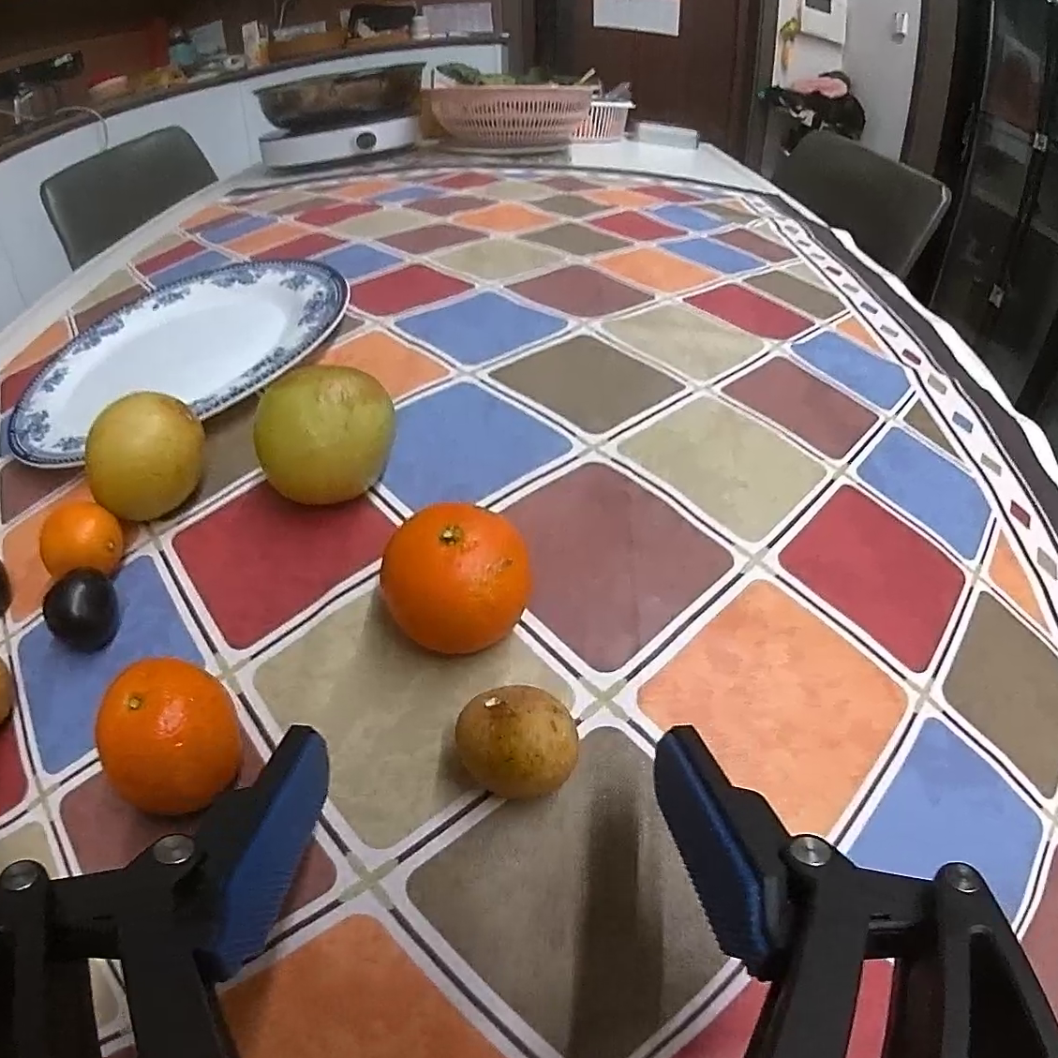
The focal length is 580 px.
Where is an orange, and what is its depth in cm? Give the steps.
Pixel: (454, 573)
Edges: (379, 579), (530, 579)
Size in pixels = 530 - 379 = 151 px
Physical size ~ 3.9 cm
Distance = focal length * physical size / size in pixels = 580 * 3.9 / 151 = 15.0 cm
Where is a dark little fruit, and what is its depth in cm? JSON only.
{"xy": [79, 606], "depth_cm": 15.1}
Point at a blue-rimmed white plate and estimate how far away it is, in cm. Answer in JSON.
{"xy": [214, 336], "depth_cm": 29.0}
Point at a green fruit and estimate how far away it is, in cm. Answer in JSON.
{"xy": [323, 424], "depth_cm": 16.9}
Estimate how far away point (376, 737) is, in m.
0.14
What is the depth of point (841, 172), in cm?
52.3
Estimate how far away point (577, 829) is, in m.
0.13
